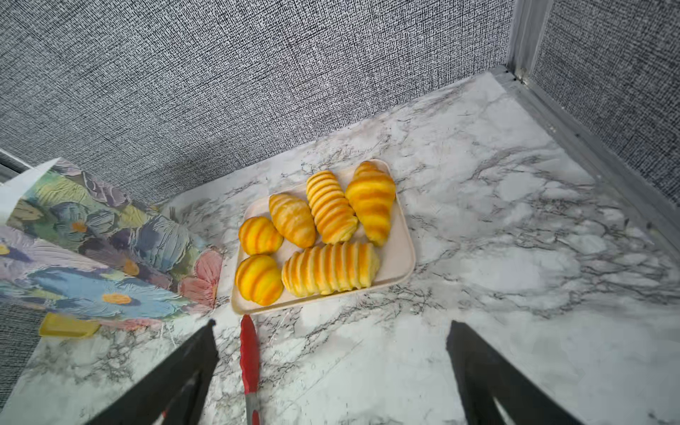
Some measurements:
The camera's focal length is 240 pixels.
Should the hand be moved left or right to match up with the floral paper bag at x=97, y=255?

left

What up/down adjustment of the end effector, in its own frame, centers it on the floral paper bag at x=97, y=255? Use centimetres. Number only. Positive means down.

8.8

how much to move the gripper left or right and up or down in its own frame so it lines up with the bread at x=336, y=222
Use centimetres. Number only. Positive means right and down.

[0.5, 9.8]

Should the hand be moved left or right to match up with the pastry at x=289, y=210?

left

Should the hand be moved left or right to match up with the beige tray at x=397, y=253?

right

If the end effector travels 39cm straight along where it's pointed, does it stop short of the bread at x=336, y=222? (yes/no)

No

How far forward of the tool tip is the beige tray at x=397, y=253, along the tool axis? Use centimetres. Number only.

22.3

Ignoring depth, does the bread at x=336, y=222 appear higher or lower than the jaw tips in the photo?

Higher

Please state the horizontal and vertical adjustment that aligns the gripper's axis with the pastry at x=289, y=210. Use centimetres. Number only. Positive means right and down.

[-7.5, 9.8]

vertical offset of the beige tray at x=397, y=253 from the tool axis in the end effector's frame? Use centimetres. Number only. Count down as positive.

12.5

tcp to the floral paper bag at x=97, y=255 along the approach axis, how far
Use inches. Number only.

6.5

